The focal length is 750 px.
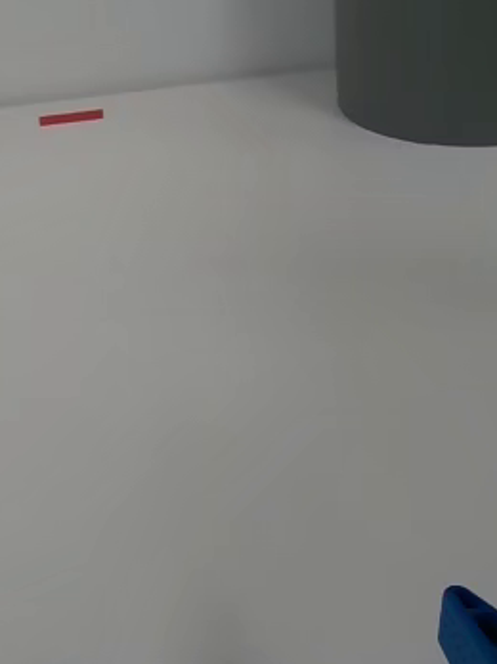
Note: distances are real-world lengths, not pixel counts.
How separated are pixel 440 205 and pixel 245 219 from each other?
3.99 inches

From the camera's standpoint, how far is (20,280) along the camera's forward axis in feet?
1.157

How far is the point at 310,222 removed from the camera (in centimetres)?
39.6

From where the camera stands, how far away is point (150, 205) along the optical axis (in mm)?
415

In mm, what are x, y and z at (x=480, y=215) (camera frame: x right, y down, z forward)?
(116, -58, 401)

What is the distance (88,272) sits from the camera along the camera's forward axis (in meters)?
0.359

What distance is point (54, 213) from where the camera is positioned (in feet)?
1.341

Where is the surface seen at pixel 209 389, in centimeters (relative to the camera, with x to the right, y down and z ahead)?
(-1.5, 2.2, 28.5)

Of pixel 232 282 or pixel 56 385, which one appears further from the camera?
pixel 232 282

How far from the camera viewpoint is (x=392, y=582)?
0.209 m

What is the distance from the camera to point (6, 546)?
219 millimetres

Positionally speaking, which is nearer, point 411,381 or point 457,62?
point 411,381

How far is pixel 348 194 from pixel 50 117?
23.7 cm

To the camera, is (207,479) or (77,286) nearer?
(207,479)

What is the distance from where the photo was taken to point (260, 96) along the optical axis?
55.4cm

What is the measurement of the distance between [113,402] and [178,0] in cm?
36.6

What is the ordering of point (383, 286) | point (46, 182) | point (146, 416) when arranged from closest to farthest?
point (146, 416)
point (383, 286)
point (46, 182)

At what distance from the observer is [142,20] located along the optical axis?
21.34 inches

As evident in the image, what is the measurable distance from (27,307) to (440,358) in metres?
0.178

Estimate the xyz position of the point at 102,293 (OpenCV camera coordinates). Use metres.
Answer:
(-0.067, -0.017, 0.342)

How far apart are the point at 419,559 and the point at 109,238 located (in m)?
0.236

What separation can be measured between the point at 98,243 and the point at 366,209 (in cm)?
14.0

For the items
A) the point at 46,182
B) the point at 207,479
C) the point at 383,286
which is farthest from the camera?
the point at 46,182
